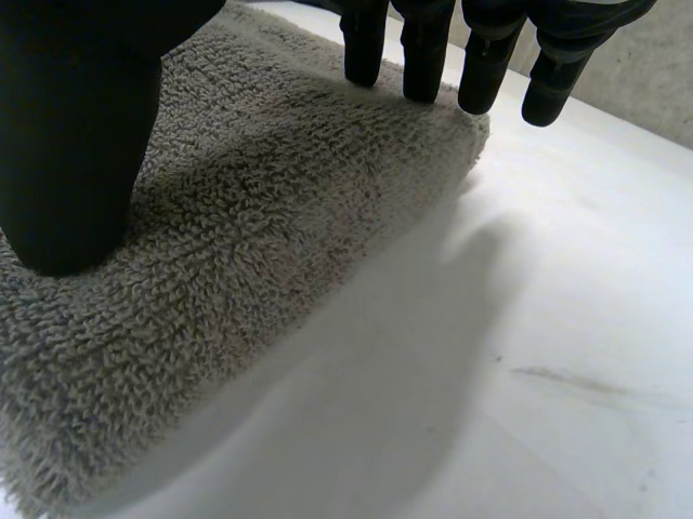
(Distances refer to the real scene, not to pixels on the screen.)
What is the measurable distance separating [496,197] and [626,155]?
0.23m

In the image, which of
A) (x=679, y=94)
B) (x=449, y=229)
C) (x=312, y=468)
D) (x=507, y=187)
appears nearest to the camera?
(x=312, y=468)

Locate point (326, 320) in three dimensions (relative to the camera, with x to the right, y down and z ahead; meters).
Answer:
(-0.005, 0.021, 0.137)

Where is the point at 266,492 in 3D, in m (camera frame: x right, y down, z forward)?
(-0.017, 0.053, 0.094)

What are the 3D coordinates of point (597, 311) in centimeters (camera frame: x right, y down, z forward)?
(10.7, 2.4, 17.8)

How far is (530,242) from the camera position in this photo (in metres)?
0.21

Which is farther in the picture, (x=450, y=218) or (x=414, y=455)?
(x=450, y=218)

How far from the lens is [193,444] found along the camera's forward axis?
97mm

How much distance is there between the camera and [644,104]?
50.9 cm

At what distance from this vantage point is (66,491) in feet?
0.24

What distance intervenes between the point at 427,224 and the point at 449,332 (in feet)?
0.21

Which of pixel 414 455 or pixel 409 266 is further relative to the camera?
pixel 409 266

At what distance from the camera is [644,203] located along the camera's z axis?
0.29 meters

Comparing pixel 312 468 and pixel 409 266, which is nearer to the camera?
pixel 312 468

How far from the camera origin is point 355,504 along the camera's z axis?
0.10 meters

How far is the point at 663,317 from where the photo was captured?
0.19 metres

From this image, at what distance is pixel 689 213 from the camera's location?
0.30 m

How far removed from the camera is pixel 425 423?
4.59 inches

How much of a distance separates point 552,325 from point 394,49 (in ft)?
1.38

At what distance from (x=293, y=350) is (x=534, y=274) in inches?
4.67

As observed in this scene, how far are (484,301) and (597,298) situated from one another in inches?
2.36

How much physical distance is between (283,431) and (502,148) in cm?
26.4

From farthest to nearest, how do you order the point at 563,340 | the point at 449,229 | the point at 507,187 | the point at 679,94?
the point at 679,94 > the point at 507,187 > the point at 449,229 > the point at 563,340
